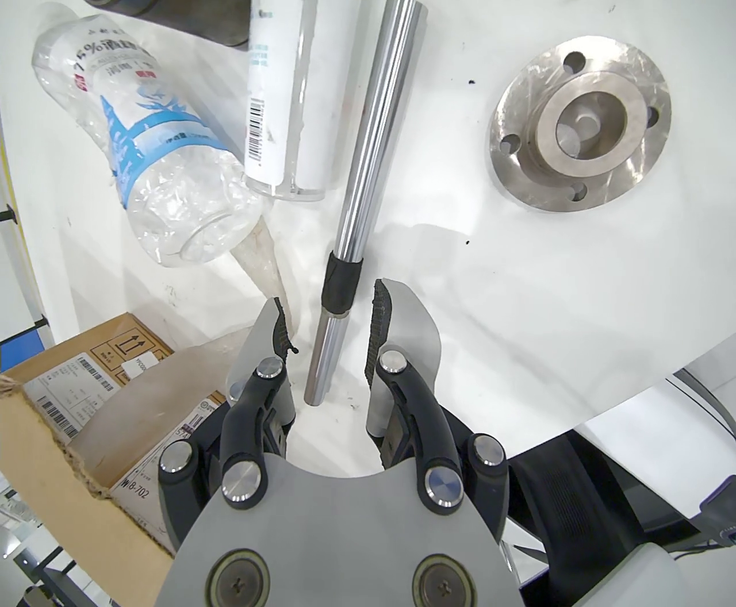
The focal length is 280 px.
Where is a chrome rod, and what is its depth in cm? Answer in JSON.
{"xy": [368, 132], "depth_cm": 11.7}
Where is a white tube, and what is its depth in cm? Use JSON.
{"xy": [288, 97], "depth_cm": 10.3}
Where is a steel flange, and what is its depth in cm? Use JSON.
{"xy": [580, 124], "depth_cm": 9.4}
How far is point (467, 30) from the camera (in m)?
0.097
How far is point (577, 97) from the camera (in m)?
0.091
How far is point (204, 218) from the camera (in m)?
0.138
